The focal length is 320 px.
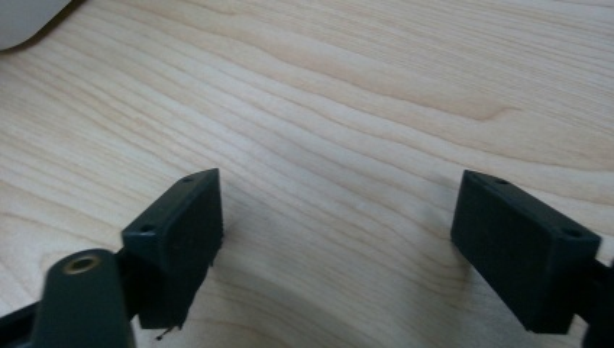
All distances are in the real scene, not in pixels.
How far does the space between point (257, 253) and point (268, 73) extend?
7.9 centimetres

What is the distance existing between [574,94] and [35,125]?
0.221 meters

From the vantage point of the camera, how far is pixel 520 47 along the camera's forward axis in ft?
0.475

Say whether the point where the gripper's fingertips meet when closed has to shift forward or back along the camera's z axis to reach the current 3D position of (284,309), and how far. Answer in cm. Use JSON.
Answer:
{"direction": "back", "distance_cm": 2.0}

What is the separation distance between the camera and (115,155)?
118 millimetres

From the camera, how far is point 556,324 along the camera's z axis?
63 millimetres

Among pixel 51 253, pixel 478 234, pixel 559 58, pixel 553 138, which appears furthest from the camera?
pixel 559 58

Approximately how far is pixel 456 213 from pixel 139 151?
0.112 m

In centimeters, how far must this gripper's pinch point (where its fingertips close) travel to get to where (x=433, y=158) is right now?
4.1

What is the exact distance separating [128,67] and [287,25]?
76 mm

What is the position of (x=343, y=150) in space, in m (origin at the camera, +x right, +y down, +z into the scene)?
(0.014, -0.009, 0.118)

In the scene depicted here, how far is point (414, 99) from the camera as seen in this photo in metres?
0.130

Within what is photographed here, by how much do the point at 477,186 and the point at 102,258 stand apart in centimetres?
8.7

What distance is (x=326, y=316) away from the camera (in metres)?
0.091

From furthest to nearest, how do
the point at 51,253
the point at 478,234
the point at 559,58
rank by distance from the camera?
the point at 559,58, the point at 51,253, the point at 478,234

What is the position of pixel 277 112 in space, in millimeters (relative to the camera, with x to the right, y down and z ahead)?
(-11, -25, 127)

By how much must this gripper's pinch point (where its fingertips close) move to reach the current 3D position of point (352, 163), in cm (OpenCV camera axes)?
(0.8, -1.3, 0.3)

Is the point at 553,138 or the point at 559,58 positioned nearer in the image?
the point at 553,138

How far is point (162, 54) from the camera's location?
144mm

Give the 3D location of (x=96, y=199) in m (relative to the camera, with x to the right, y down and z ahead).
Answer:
(-0.073, 0.009, 0.109)

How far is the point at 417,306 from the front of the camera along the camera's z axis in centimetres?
9.2

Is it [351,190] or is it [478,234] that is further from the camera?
[351,190]

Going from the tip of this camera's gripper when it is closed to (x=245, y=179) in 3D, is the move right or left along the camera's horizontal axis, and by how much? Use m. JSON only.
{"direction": "left", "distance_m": 0.031}

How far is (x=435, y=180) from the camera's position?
112 mm

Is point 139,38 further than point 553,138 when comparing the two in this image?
Yes

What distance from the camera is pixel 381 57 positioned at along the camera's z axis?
0.142m

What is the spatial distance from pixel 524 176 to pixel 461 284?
1.94 inches
